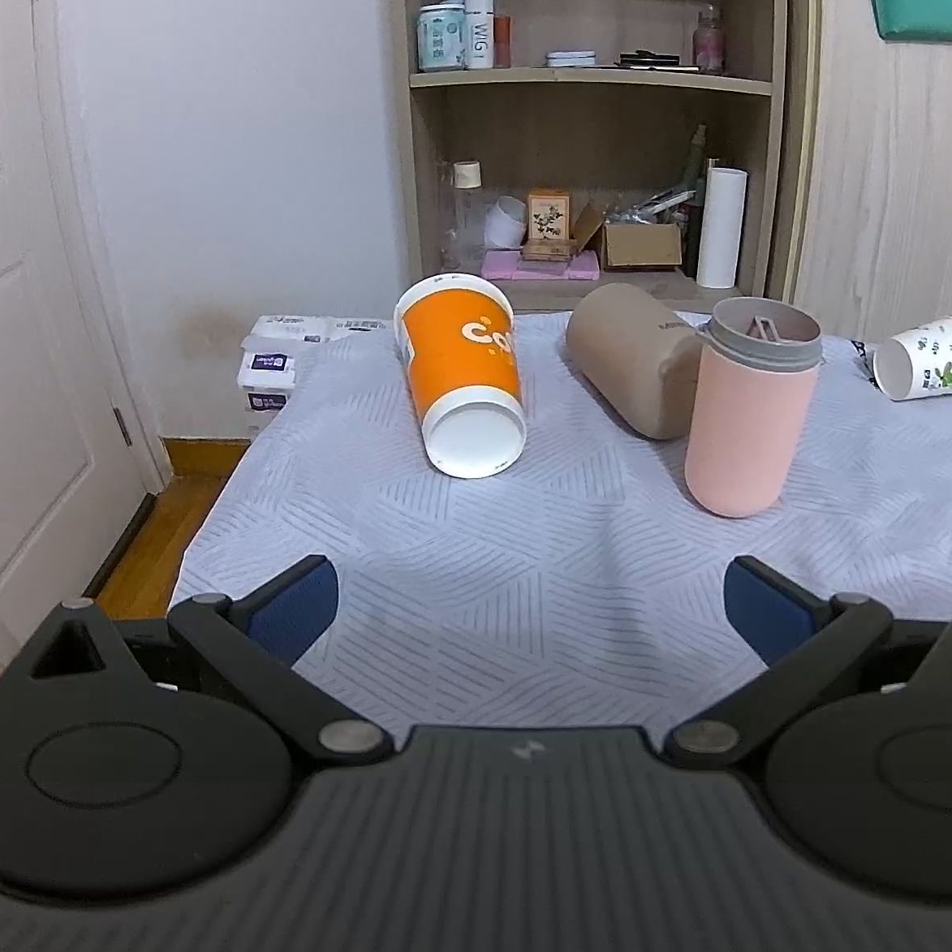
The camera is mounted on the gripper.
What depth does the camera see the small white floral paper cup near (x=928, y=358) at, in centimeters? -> ~40 cm
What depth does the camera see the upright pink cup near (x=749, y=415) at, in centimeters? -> ~29 cm
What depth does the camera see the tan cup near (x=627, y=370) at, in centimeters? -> ~37 cm
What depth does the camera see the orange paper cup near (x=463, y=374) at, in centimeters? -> ~35 cm
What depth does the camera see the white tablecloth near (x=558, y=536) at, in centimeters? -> ~32 cm
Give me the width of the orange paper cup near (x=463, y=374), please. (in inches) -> ~3 in
